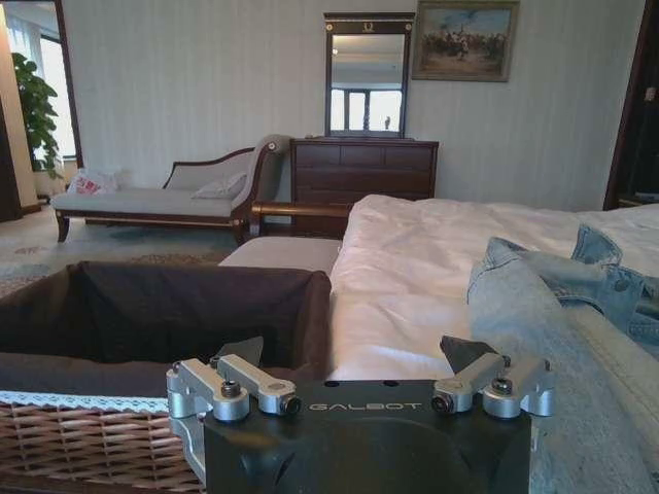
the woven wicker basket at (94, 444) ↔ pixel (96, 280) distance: 0.33 m
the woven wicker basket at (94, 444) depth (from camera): 0.41 m
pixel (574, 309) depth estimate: 0.45 m
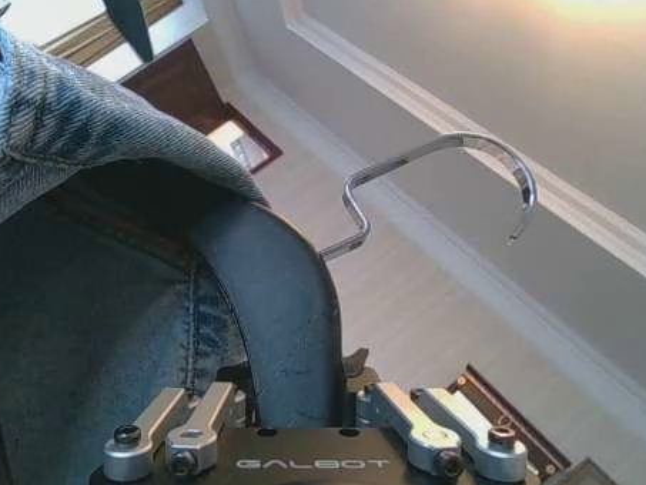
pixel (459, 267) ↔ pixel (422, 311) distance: 0.35 m
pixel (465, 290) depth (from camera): 3.41 m
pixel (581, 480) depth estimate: 2.75 m
